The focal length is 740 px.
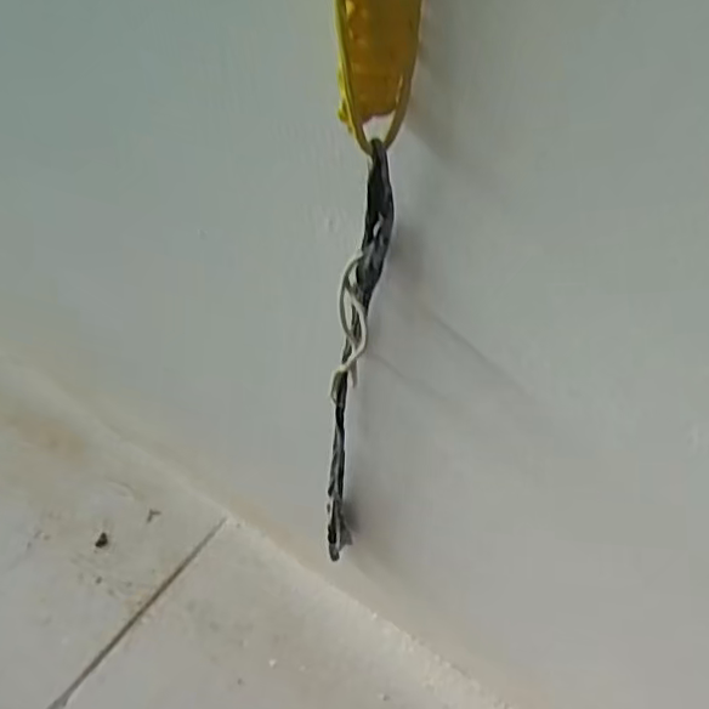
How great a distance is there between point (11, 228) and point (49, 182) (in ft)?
0.196

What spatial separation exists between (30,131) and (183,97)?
0.186 meters

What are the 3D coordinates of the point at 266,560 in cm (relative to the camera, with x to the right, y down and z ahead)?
(-7.1, 16.6, 60.1)

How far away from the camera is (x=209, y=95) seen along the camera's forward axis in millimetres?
846

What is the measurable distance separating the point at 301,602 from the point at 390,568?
0.112m

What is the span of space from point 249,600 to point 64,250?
405 mm

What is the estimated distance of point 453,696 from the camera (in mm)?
538

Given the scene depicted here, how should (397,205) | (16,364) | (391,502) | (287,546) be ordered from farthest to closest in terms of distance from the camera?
(16,364)
(287,546)
(391,502)
(397,205)

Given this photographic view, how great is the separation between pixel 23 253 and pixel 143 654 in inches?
16.11

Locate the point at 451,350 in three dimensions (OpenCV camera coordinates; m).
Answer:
(0.041, -0.002, 0.314)

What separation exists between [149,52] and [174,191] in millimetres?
147

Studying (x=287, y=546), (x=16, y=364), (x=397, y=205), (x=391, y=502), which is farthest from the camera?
(x=16, y=364)

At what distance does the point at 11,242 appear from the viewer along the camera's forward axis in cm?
72.6

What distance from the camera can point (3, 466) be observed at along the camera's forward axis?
655 millimetres

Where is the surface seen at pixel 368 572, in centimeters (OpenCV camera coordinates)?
(1.0, 15.5, 52.9)

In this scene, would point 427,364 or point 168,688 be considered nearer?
point 427,364

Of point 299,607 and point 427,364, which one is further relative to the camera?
point 299,607

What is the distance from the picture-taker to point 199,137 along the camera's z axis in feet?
2.792

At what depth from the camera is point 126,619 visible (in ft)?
1.881

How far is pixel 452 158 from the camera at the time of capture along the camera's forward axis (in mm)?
248

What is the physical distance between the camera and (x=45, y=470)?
64.9cm

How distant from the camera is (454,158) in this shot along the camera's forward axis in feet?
0.813

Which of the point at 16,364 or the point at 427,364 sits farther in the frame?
the point at 16,364
